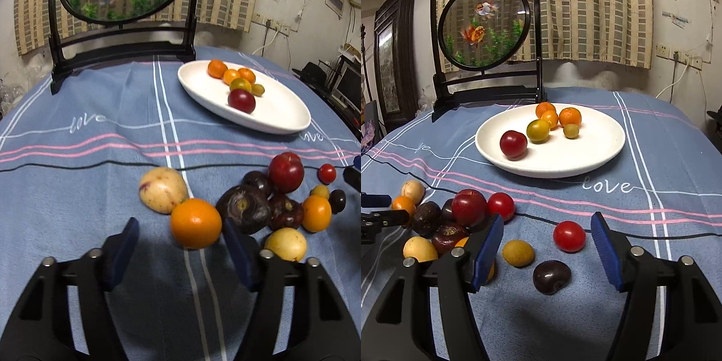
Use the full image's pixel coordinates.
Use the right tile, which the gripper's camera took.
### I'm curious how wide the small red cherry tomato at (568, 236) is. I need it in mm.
30 mm.

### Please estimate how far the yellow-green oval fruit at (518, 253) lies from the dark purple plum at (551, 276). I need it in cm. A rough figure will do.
4 cm.

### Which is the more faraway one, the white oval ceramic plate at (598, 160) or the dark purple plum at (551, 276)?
The white oval ceramic plate.

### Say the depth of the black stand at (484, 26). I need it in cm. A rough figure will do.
36 cm.

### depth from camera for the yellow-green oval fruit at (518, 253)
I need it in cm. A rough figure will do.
14 cm.

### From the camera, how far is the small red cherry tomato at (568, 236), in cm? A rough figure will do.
15 cm.

